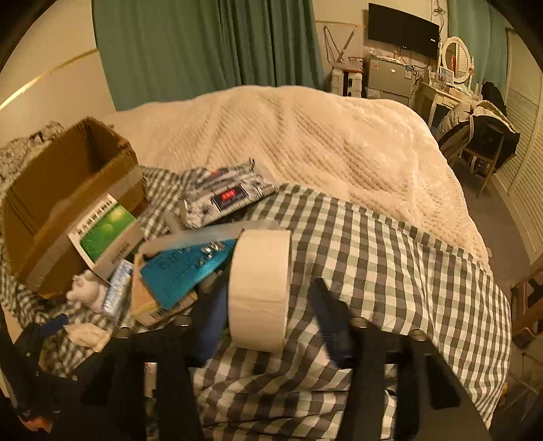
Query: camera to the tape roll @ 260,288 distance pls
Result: That's 4.0in.
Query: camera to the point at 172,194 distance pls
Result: That's 13.0in.
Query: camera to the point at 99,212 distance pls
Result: That's 8.3in.
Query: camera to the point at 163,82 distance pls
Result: That's 43.4in.
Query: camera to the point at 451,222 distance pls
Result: That's 8.6in.
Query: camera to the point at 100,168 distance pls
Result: That's 14.0in.
